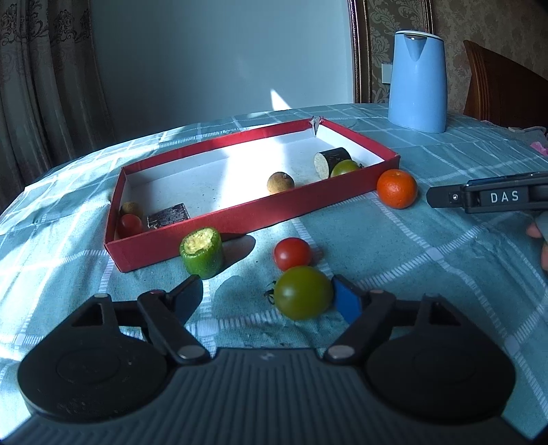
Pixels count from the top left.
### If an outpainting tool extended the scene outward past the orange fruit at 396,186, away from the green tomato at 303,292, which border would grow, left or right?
right

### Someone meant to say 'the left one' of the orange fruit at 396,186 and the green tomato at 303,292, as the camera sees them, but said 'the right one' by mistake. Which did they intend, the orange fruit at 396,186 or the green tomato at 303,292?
the green tomato

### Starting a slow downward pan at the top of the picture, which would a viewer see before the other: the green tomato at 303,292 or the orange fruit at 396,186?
the orange fruit

